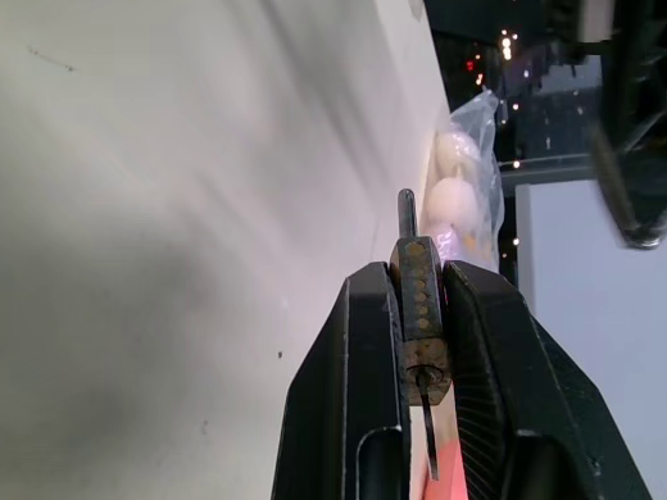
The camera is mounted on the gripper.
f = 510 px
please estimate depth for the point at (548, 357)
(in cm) 6.6 centimetres
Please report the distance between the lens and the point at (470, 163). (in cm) 46.2 centimetres
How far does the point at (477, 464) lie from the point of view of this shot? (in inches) 2.7 inches
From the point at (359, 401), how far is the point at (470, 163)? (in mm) 430 millimetres
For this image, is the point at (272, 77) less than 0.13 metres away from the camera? No
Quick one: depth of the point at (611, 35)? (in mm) 121 millimetres
